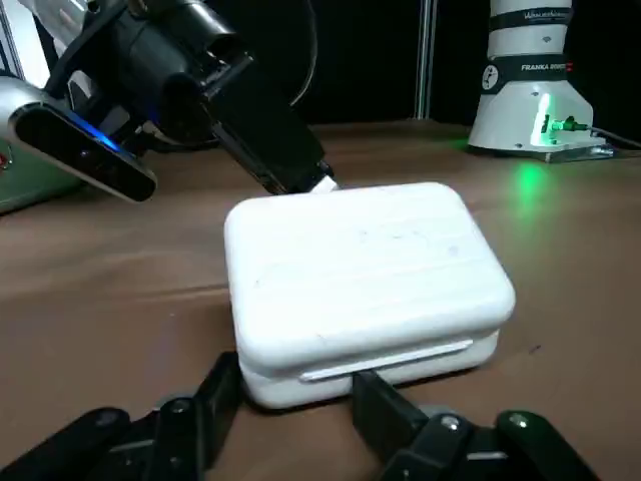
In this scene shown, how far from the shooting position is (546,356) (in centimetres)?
17.4

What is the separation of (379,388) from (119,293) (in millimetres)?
184

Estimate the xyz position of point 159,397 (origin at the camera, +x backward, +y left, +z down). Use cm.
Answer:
(-15.6, 6.6, 6.1)

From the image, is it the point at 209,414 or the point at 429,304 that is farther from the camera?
the point at 429,304

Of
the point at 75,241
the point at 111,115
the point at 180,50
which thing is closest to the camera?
the point at 180,50

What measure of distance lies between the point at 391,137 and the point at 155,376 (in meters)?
0.82

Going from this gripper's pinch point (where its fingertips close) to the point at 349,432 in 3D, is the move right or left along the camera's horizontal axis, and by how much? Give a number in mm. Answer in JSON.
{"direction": "right", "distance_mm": 18}

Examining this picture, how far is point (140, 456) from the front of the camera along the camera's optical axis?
0.08 metres

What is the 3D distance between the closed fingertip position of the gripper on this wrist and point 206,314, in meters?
0.08

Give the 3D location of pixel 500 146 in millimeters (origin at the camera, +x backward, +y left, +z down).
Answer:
(-623, -287, -160)

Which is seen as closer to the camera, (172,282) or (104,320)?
(104,320)

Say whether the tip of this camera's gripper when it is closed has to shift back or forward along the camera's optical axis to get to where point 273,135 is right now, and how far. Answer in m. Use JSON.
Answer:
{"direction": "forward", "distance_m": 0.046}

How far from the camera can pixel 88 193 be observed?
1.546 ft

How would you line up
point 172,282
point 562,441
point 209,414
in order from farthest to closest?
point 172,282 → point 209,414 → point 562,441

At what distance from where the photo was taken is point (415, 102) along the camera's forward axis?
4.223 feet

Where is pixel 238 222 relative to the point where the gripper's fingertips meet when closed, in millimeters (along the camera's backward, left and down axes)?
(-1, 25, -60)

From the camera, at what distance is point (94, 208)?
0.41m

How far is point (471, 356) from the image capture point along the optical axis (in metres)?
0.16

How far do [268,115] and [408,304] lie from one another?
4.70 inches

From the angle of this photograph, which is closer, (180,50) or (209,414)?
(209,414)

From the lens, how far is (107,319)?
0.21m

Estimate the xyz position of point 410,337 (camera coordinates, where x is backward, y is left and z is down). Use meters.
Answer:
(-0.140, -0.032, 0.033)

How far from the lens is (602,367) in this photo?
0.544 feet

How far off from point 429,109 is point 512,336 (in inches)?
49.13

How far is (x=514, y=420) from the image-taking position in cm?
9.7

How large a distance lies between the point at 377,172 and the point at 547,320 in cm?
37.9

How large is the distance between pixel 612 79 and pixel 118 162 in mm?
737
